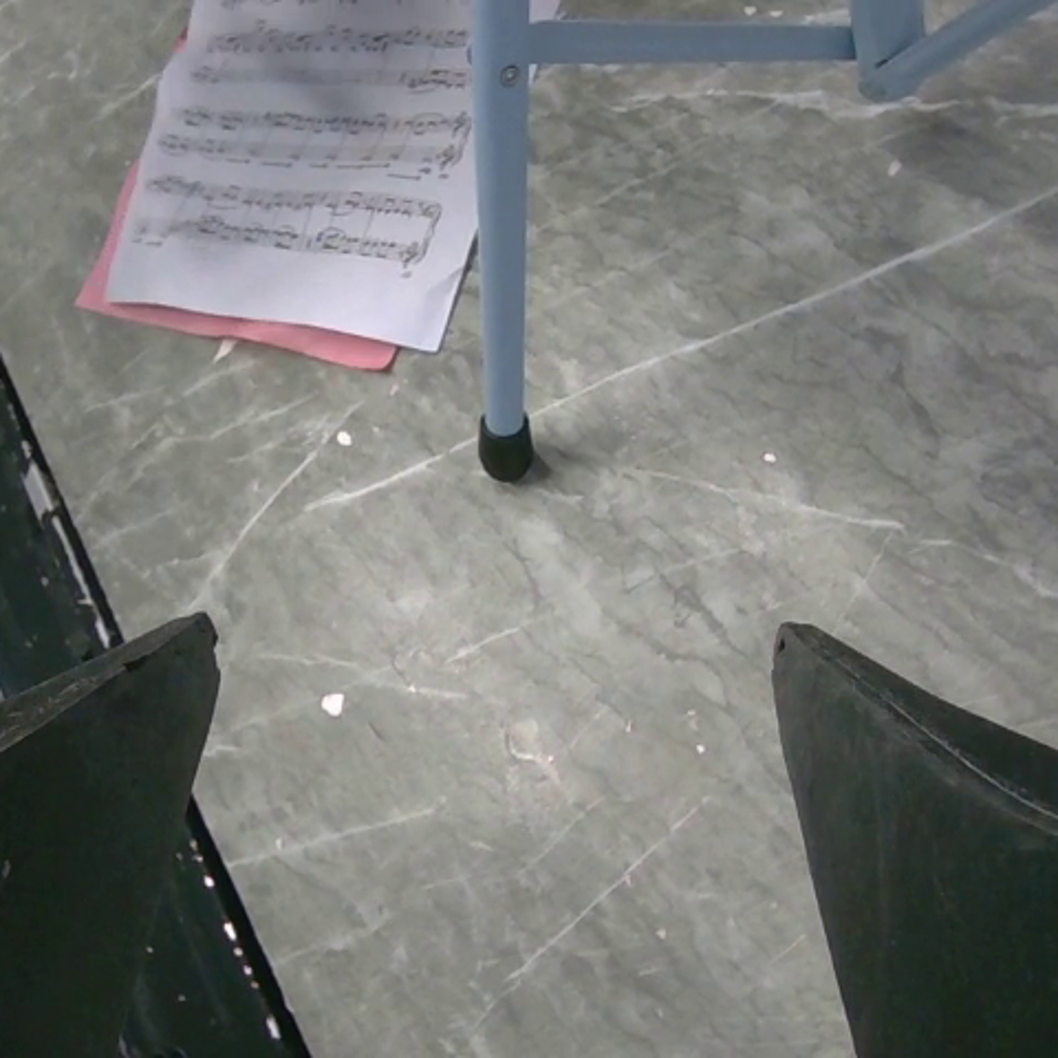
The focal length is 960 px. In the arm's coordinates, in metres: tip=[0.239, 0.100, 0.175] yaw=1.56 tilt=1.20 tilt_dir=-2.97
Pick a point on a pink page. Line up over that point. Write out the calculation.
Pink page: pixel (347, 351)
Spot straight below the gripper: (736, 729)
Gap right in the picture ≈ -0.153 m
Gap up in the picture ≈ 0.159 m
Picture right, in the arm's axes = (cos(yaw), sin(yaw)) = (cos(1.56), sin(1.56)) = (0.011, 1.000)
Picture up, in the arm's axes = (-sin(yaw), cos(yaw)) = (-1.000, 0.011)
Move = gap right × picture right + gap up × picture up = -0.153 × (0.011, 1.000) + 0.159 × (-1.000, 0.011) = (-0.161, -0.151) m
Goal = tip + move = (0.239, 0.100) + (-0.161, -0.151) = (0.078, -0.051) m
Distance to move = √((-0.161)² + (-0.151)²) = 0.221 m
Lined up already (within 0.02 m)? 0.221 ≥ 0.02, so no
